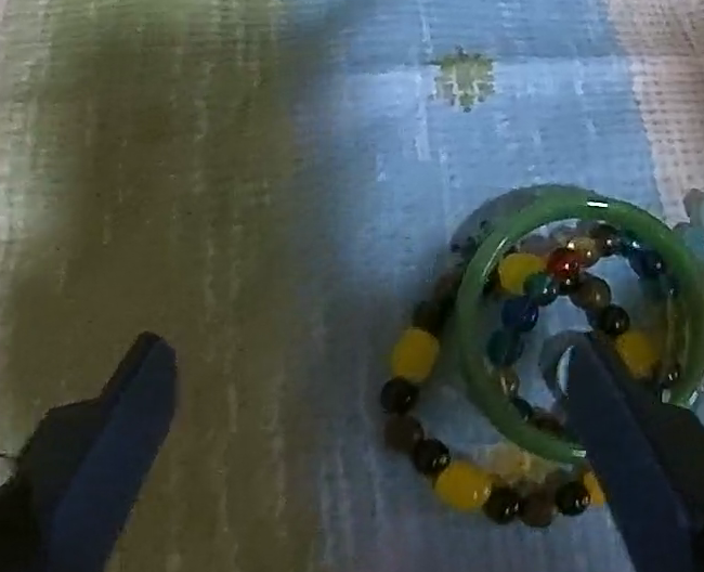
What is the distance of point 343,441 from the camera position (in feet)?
0.558

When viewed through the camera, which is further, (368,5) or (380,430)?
(368,5)

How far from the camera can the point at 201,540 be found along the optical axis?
16.0 cm

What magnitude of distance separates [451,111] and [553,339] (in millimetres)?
76

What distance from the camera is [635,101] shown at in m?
0.198

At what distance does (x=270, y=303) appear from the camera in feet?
0.592

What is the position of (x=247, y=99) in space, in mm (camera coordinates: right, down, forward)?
(-33, -57, 198)

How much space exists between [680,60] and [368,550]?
0.613 ft

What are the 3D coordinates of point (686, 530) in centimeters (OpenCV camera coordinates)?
(4.0, 3.1, 7.0)

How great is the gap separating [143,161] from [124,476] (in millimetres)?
119

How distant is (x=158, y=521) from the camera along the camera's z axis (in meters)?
0.160

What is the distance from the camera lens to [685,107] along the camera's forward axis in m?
0.198

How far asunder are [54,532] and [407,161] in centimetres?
14.8

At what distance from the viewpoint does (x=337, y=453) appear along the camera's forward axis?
169 millimetres

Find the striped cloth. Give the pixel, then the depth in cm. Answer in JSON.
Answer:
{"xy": [199, 2], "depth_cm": 20.8}

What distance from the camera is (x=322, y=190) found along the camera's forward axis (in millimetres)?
191

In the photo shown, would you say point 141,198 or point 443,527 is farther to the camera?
point 141,198

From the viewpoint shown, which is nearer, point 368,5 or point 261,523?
point 261,523
